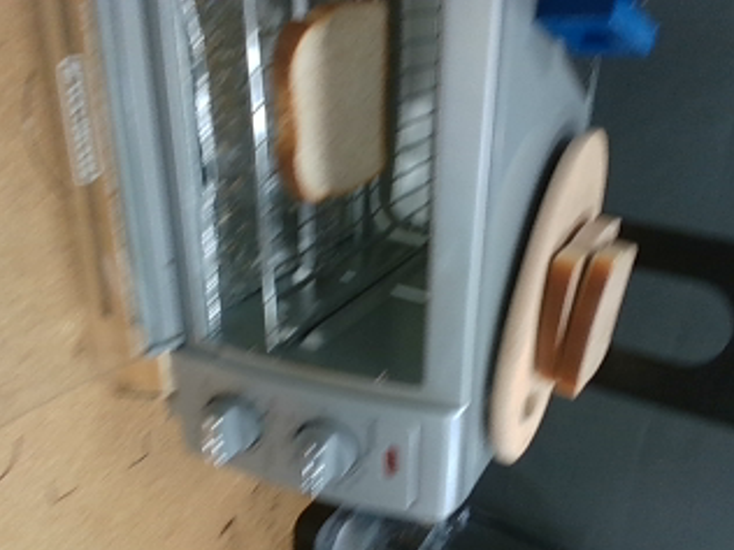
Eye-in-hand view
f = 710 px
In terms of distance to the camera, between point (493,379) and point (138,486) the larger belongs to point (138,486).
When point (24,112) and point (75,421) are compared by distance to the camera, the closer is point (24,112).
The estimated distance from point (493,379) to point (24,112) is 29.6 centimetres.
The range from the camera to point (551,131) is 39.7 centimetres.
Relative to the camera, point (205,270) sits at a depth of 41.3 centimetres.
